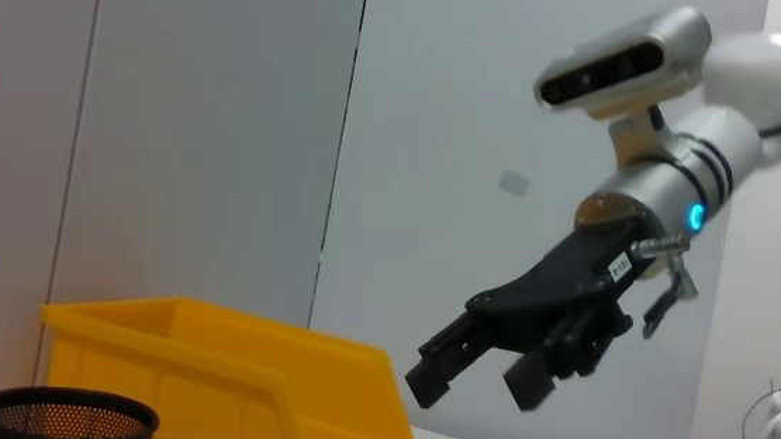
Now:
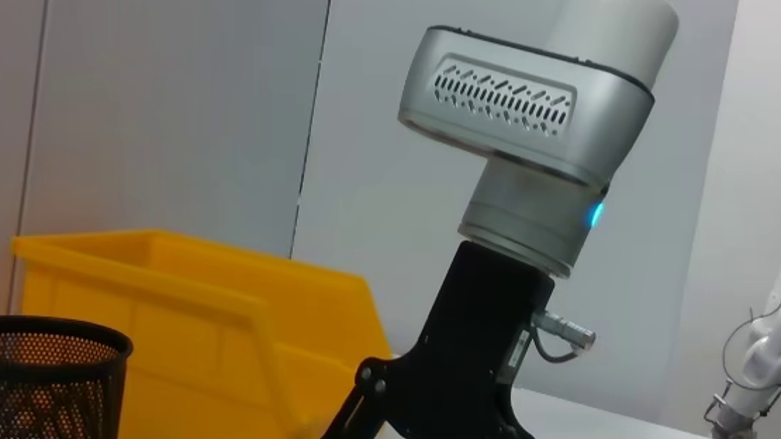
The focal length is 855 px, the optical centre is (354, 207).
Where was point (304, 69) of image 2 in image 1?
[327, 140]
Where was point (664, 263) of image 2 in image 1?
[685, 339]
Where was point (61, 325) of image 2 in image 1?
[89, 397]
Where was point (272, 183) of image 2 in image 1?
[293, 251]
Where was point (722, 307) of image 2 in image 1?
[743, 379]
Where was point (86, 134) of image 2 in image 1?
[116, 204]
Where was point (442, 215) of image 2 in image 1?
[461, 286]
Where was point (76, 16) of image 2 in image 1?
[112, 92]
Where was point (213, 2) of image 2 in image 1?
[241, 77]
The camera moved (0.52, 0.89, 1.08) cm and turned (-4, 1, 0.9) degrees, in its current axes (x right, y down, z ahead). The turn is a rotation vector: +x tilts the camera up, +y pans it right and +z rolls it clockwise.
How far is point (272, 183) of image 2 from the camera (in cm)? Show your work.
Match in image 1: (293, 251)
Lens distortion: small
With the camera's turn undone = (293, 251) rotated by (4, -1, -0.9) degrees = (278, 192)
Shift in y = 192 - 183 = 9 px, too small to triangulate
Depth ≈ 86.6 cm
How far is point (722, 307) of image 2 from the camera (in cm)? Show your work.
Match in image 1: (743, 379)
Lens distortion: small
With the camera's turn undone = (743, 379) rotated by (4, -1, -0.9) degrees = (723, 311)
Shift in y = 311 - 307 = 4 px, too small to triangulate
Depth ≈ 227.4 cm
